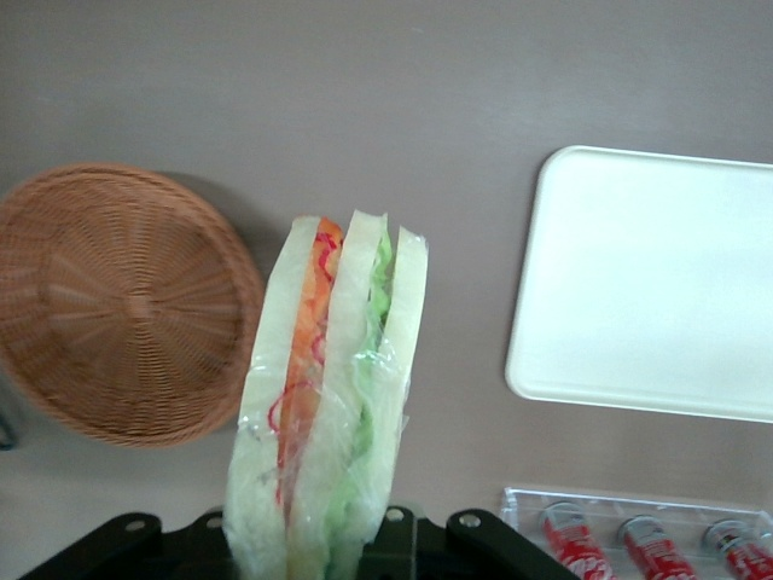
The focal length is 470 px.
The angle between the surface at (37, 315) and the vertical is 39°.
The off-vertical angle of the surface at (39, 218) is 34°.
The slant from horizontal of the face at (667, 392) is 2°.
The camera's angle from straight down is 15°.
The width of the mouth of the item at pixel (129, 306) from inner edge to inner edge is 0.271 m.
